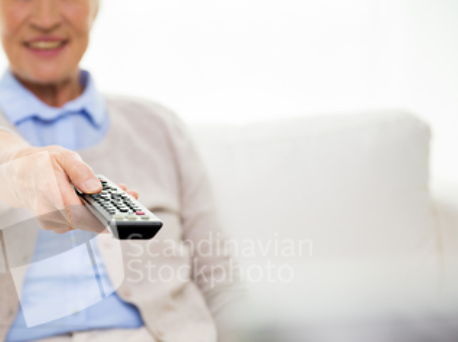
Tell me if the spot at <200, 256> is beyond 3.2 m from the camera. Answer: No
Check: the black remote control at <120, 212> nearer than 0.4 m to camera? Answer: No
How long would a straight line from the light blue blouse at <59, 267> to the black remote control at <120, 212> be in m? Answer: 0.36
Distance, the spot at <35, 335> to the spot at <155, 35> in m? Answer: 0.91
